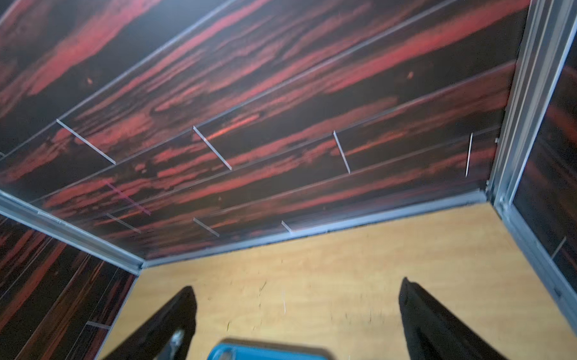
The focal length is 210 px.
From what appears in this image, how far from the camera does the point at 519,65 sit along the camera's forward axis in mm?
276

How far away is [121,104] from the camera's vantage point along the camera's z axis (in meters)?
0.366

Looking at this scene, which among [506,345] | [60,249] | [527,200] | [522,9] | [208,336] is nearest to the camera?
[522,9]

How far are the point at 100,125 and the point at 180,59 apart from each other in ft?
0.736

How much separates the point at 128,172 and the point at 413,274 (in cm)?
64.2

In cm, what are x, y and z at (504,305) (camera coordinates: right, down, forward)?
(35.0, 18.9, 33.8)

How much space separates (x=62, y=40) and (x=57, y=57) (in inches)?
1.24

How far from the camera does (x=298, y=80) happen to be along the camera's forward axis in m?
0.316

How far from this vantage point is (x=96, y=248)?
0.782m

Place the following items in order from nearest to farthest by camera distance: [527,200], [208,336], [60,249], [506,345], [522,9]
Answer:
1. [522,9]
2. [506,345]
3. [527,200]
4. [208,336]
5. [60,249]

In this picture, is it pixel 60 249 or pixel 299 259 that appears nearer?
pixel 299 259

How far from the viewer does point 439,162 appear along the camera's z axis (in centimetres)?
41.5

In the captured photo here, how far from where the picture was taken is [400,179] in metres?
0.455

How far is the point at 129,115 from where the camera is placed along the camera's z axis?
38.0cm

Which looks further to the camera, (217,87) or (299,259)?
(299,259)

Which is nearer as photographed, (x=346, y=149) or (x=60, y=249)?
(x=346, y=149)

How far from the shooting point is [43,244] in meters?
0.685

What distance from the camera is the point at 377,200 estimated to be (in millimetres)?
512

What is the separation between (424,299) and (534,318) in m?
0.424

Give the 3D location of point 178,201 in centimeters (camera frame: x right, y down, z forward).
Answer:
(-27.9, 4.9, 55.8)

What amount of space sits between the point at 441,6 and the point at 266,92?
0.792ft

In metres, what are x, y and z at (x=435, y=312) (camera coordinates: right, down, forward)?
(0.053, 0.044, 0.076)
